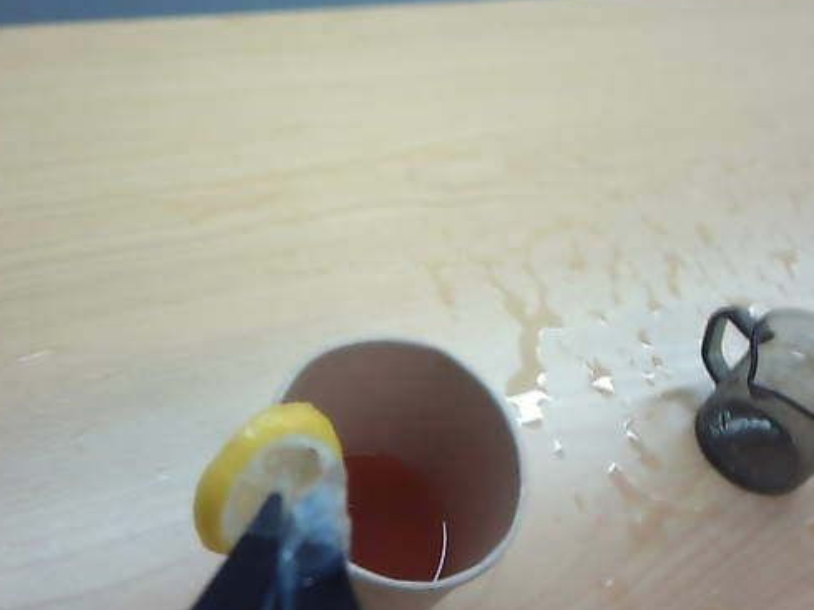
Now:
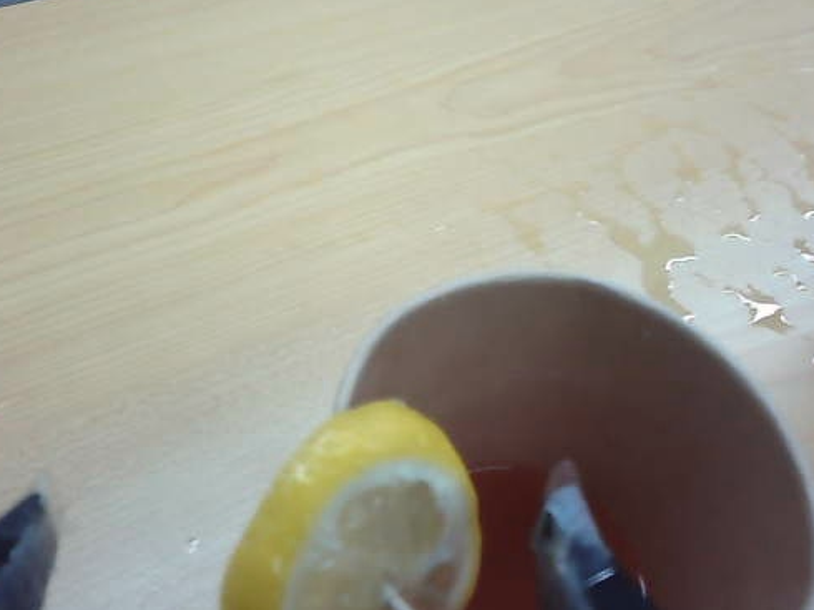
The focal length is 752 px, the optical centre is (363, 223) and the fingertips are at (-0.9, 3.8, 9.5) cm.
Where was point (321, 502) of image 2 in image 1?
[257, 449]
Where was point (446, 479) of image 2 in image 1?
[326, 450]
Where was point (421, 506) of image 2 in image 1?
[309, 460]
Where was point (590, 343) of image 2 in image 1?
[435, 389]
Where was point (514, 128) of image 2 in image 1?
[456, 204]
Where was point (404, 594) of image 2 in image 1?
[292, 504]
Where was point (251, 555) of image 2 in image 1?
[217, 469]
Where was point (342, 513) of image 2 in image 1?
[267, 456]
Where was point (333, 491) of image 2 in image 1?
[264, 444]
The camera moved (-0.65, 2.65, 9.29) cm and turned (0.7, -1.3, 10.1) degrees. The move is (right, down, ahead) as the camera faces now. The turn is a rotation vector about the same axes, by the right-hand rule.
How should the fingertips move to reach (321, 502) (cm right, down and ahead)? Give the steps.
In image 1: (257, 449)
Lens distortion: small
Without the rotation = (257, 449) rotated by (-0.7, 1.3, -10.1) degrees = (316, 472)
Parallax in y = 472 - 502 = -30 px
Pixels from centre = 472 - 223 = 249 px
Depth = (focal length * move down - pixels from centre * move ahead) / parallax = (752 * 2.65 - 249 * 9.29) / (-30) = (1992.8 - 2313.21) / (-30) = -320.41 / (-30) = 10.7 cm
Right of the camera = (x - centre x) * depth / focal length = (321 - 363) * 10.7 / 752 = -0.6 cm
Down from the camera = (y - centre y) * depth / focal length = (502 - 223) * 10.7 / 752 = 4.0 cm
Offset = (right, down, depth) - fingertips = (-0.6, 4.0, 10.7) - (-0.9, 3.8, 9.5) = (0.3, 0.2, 1.2) cm
Would closing now pinch that exact spot? maybe
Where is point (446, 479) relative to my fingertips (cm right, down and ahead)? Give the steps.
In image 1: (326, 450)
Lens distortion: small
Without the rotation = (326, 450) rotated by (-0.7, 1.3, -10.1) degrees = (384, 461)
Parallax in x = 384 - 446 = -62 px
Pixels from centre = 384 - 363 = 21 px
Depth = (focal length * move right - pixels from centre * move ahead) / parallax = (752 * (-0.65) - 21 * 9.29) / (-62) = (-488.8 - 195.09) / (-62) = -683.89 / (-62) = 11.0 cm
Right of the camera = (x - centre x) * depth / focal length = (446 - 363) * 11.0 / 752 = 1.2 cm
Down from the camera = (y - centre y) * depth / focal length = (479 - 223) * 11.0 / 752 = 3.7 cm
Offset = (right, down, depth) - fingertips = (1.2, 3.7, 11.0) - (-0.9, 3.8, 9.5) = (2.1, -0.1, 1.5) cm
Would closing now pinch that exact spot? maybe
